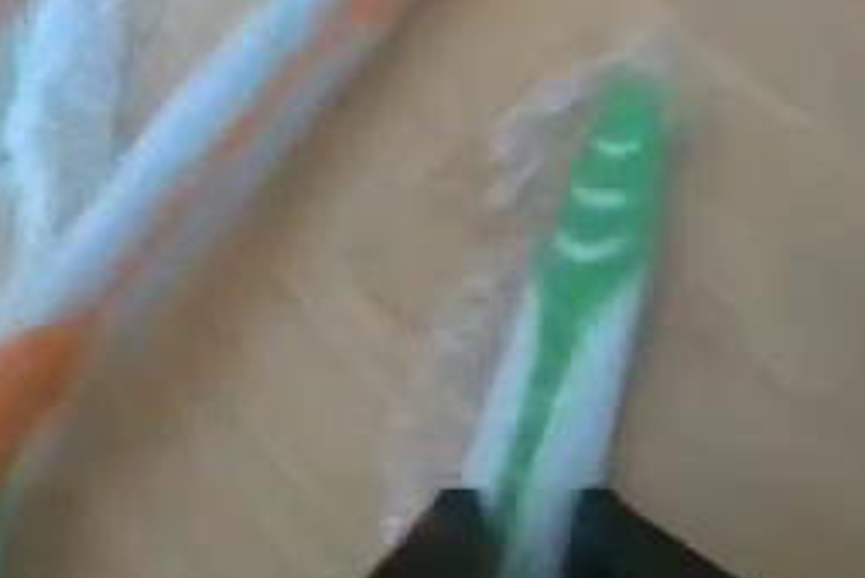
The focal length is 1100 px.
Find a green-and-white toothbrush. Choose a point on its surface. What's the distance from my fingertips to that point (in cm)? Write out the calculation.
Where the fingertips would meet: pixel (518, 530), depth ≈ 10.9 cm
Green-and-white toothbrush: pixel (579, 237), depth ≈ 10.7 cm
Forward = object depth - fingertip depth = 10.7 - 10.9 = -0.2 cm
Right of the fingertips ≈ 0.6 cm
Down from the fingertips ≈ -2.9 cm
Straight-line distance = sqrt(forward^2 + right^2 + down^2) = sqrt((-0.2)^2 + 0.6^2 + (-2.9)^2) = 3.0 cm
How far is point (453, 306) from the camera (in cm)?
11.0
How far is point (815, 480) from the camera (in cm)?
9.7
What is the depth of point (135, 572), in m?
0.11
